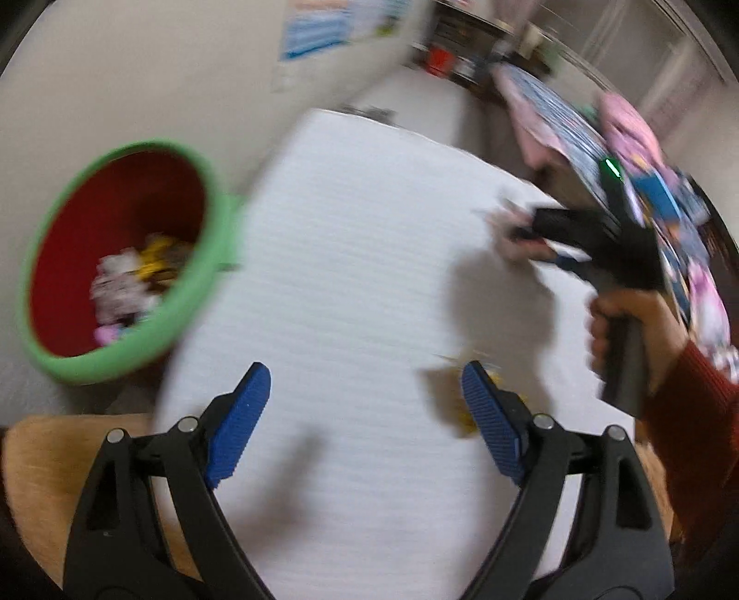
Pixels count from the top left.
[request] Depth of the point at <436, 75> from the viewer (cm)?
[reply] Somewhere near 187.6 cm.
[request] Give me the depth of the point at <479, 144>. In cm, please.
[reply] Estimated at 134.9 cm.
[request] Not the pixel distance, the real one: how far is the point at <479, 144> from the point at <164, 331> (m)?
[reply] Roughly 1.655 m.
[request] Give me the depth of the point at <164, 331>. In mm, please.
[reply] Around 140 mm.
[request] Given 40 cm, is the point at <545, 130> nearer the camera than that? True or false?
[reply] false
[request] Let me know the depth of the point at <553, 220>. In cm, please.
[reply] 19.8 cm from the camera.
